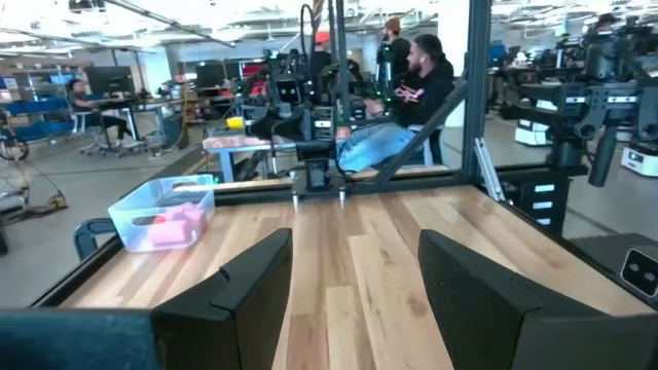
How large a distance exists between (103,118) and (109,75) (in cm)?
64.1

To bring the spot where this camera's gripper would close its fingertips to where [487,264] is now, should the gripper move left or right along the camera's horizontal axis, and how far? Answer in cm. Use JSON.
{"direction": "right", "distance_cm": 2.8}

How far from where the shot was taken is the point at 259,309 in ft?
0.224

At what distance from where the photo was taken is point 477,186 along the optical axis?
777 millimetres

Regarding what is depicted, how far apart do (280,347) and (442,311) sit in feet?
1.011

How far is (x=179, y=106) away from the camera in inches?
186.53

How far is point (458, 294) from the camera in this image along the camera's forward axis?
82 millimetres

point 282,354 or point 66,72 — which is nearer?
point 282,354

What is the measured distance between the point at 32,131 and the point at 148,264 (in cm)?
529.6

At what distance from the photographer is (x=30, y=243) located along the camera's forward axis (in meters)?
2.790

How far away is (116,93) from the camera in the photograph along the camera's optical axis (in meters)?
4.583

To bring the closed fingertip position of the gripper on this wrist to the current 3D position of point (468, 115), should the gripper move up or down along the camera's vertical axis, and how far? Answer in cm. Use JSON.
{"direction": "up", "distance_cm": 17.7}

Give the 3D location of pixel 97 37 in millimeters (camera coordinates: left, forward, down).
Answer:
(3144, 4421, -2023)

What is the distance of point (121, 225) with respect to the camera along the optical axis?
0.564 metres

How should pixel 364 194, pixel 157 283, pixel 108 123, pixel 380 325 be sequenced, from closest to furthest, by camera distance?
pixel 380 325
pixel 157 283
pixel 364 194
pixel 108 123

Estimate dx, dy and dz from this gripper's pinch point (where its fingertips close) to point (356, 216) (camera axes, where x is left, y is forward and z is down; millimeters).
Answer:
(-40, 557, 37)

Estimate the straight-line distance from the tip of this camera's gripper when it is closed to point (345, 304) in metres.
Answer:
0.328

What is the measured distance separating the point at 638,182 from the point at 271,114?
374.2cm

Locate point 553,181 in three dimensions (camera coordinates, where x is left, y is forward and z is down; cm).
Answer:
(-52.7, 78.3, -1.6)

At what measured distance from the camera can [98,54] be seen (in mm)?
4531

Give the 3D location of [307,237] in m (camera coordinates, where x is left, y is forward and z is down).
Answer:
(0.041, 0.592, 0.088)

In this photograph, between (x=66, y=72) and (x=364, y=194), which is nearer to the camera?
(x=364, y=194)

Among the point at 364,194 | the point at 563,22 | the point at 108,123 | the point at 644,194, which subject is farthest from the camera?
the point at 108,123

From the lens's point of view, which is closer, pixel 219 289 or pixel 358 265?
pixel 219 289

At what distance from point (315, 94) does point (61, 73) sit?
18.040 ft

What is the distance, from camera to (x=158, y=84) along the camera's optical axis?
15.242ft

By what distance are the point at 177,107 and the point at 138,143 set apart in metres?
0.923
